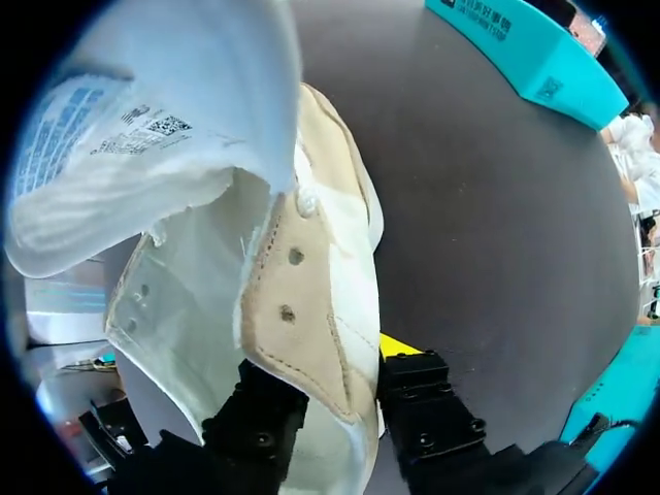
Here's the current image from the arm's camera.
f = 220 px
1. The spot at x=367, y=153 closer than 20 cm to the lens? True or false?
True
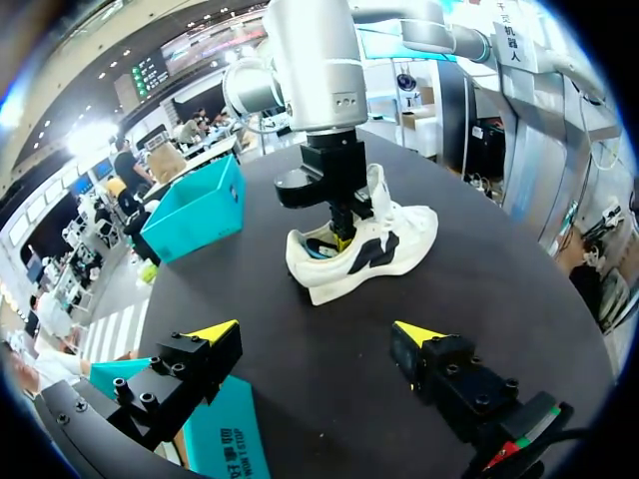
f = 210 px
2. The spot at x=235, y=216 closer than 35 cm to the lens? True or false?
False
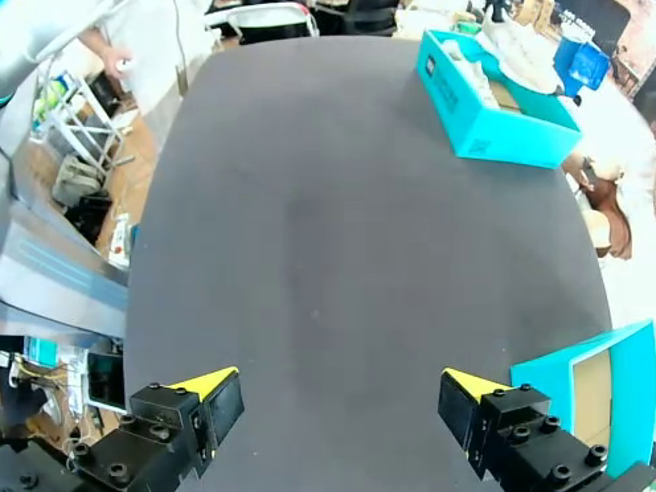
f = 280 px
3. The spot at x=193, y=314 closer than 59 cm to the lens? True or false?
True
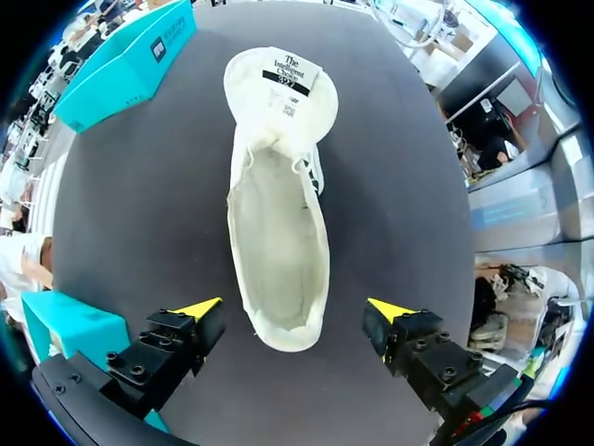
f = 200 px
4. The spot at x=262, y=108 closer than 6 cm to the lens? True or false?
False
